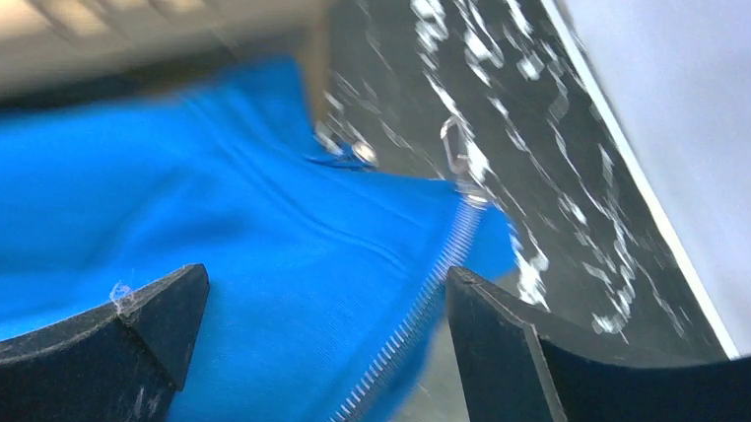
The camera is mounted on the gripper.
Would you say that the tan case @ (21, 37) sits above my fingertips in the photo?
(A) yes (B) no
(A) yes

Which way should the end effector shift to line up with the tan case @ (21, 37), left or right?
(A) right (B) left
(B) left

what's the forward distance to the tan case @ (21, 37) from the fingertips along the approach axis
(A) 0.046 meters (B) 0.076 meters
(B) 0.076 meters

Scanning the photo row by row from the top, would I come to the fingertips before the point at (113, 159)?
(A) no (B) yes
(A) no

